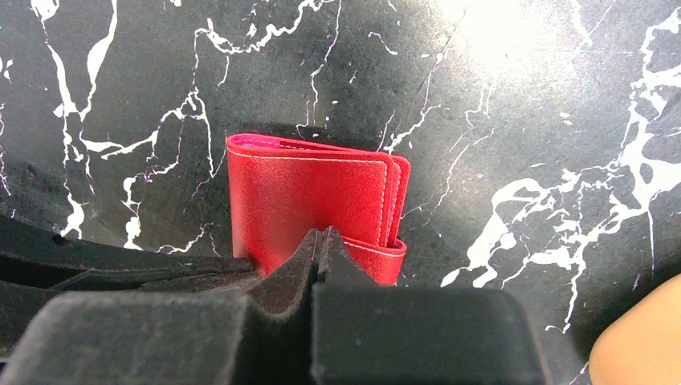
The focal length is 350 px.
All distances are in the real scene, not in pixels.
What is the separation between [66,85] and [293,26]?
112 millimetres

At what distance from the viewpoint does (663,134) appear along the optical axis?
133 mm

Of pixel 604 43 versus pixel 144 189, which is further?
pixel 144 189

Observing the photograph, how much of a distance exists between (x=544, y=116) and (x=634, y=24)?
40mm

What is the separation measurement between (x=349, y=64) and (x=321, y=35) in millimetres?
15

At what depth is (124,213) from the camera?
185 millimetres

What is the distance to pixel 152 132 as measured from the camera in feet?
0.54

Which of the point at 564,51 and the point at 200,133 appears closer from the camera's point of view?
the point at 564,51

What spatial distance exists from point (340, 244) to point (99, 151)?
0.14m

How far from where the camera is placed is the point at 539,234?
0.16m

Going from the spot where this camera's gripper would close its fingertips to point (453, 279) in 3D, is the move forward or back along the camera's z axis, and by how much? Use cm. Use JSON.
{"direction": "forward", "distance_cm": 2.4}

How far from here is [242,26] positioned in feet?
0.45

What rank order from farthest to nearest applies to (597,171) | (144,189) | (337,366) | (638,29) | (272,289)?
(144,189)
(597,171)
(638,29)
(272,289)
(337,366)

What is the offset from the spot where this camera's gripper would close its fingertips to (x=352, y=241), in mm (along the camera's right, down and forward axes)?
(13, 2, 4)

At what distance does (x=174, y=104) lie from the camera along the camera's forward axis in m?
0.16

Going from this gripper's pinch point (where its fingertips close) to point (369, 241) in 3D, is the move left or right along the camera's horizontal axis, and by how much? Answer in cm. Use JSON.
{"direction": "right", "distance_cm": 2.0}

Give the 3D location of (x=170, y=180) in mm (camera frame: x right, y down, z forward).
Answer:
(-85, -8, 172)

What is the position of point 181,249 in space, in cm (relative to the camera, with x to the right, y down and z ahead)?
(-8.8, 2.9, 19.0)

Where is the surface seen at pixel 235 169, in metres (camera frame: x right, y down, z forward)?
(-0.047, -0.012, 0.154)

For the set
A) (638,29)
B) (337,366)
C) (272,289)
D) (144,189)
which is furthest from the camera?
(144,189)

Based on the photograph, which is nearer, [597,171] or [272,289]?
[272,289]

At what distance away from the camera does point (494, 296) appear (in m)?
0.03

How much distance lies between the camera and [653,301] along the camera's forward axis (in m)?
0.15

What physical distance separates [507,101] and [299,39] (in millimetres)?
86

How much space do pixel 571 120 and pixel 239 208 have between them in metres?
0.14

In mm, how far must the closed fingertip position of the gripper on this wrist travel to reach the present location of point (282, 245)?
24

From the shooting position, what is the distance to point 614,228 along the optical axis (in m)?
0.15
